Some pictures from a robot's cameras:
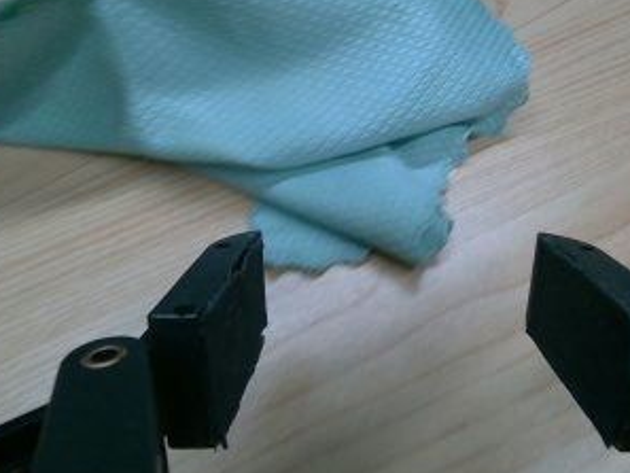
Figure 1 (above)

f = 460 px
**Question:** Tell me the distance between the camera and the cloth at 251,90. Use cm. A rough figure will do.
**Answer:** 15

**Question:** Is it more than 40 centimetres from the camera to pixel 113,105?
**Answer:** No.

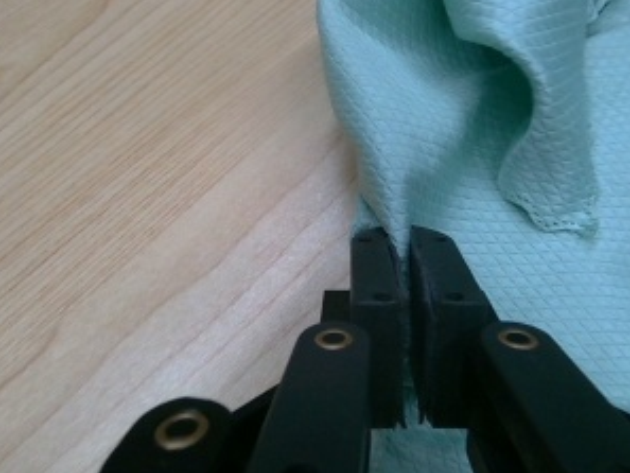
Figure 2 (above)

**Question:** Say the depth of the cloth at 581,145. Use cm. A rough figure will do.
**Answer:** 10

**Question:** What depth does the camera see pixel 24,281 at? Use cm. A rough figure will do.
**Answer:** 13

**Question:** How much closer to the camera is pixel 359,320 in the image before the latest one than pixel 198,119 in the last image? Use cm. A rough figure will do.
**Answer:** 2

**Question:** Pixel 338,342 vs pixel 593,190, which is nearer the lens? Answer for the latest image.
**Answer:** pixel 338,342

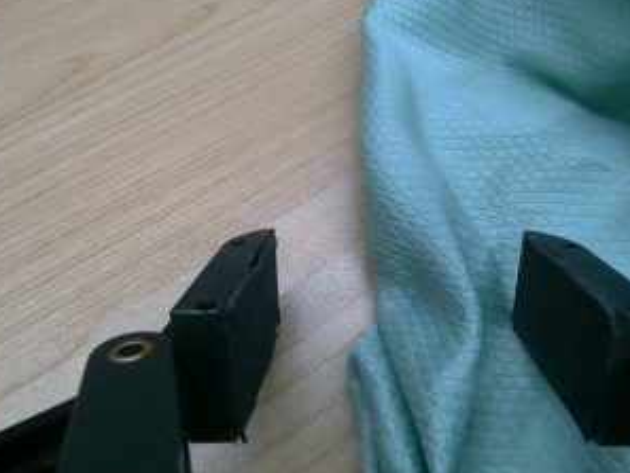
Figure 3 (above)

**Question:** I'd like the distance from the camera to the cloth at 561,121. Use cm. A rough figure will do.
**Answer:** 13

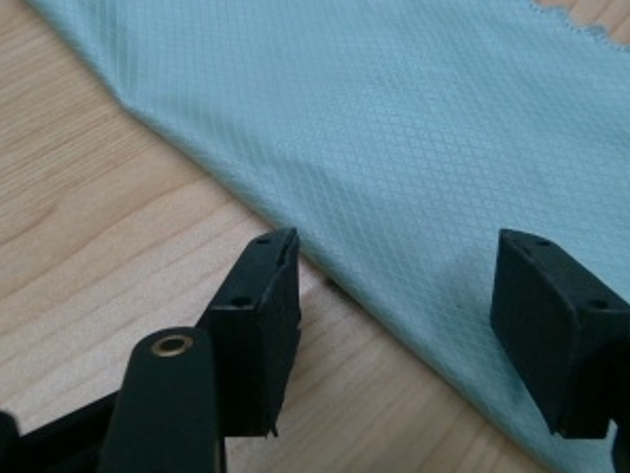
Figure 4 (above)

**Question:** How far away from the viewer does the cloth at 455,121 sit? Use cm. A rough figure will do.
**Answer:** 13

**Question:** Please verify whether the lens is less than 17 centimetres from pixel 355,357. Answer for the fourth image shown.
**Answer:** Yes.

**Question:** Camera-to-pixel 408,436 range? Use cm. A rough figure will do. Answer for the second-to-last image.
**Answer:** 8

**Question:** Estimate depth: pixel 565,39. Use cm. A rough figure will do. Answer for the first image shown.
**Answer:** 19

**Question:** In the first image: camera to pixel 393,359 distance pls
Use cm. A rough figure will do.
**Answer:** 12

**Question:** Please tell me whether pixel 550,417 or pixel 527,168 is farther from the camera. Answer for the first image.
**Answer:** pixel 527,168

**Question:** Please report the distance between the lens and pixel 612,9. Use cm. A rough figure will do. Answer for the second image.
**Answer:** 14

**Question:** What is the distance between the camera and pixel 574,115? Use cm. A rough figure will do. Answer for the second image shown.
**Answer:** 10

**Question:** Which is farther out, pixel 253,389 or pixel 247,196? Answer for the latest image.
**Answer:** pixel 247,196

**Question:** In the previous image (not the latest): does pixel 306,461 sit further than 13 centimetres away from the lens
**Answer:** No.

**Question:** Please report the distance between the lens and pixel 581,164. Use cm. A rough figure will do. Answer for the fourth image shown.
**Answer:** 12

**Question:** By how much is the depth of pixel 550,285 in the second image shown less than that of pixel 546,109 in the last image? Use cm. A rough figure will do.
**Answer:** 4

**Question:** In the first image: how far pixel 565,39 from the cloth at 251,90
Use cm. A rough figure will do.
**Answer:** 14

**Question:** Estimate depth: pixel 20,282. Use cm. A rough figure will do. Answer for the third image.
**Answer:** 12

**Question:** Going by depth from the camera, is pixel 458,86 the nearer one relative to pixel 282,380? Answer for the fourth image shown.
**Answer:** No.

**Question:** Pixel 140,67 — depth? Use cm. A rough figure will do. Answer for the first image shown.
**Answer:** 14

